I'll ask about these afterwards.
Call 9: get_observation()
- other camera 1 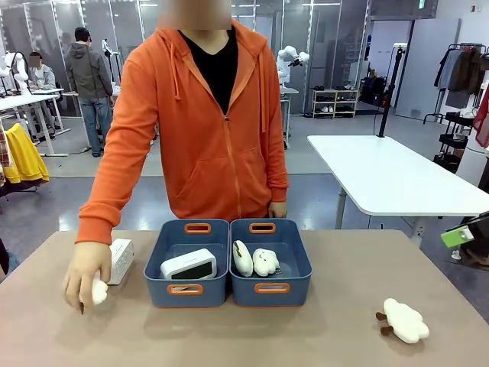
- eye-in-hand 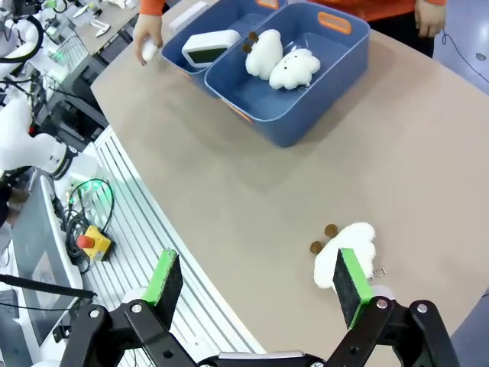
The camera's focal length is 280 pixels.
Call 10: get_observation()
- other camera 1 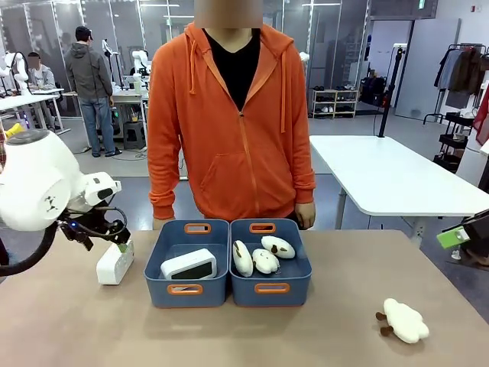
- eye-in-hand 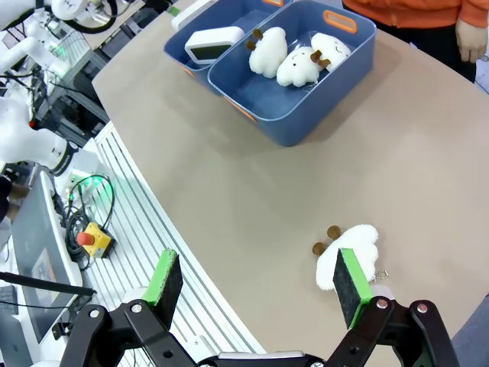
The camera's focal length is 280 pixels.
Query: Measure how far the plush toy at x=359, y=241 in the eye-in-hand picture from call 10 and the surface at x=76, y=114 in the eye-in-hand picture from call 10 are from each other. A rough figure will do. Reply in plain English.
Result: Approximately 251 centimeters.
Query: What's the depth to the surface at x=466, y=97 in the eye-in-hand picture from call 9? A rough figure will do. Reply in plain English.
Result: I'd estimate 37 centimeters.
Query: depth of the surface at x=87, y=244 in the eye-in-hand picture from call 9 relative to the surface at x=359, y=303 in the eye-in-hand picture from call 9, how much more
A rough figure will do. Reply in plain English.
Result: Something like 59 centimeters.
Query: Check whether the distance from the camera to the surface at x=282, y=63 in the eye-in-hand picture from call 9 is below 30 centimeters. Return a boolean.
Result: false
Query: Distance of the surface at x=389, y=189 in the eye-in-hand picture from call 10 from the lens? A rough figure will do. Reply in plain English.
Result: About 38 centimeters from the camera.
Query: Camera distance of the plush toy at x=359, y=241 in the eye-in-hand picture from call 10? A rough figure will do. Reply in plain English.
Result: Looks like 34 centimeters.
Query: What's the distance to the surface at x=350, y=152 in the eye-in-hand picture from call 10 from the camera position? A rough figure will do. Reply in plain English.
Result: 42 centimeters from the camera.
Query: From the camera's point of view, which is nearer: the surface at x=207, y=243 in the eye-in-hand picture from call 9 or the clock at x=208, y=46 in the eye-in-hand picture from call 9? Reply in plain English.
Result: The surface at x=207, y=243 in the eye-in-hand picture from call 9 is closest.
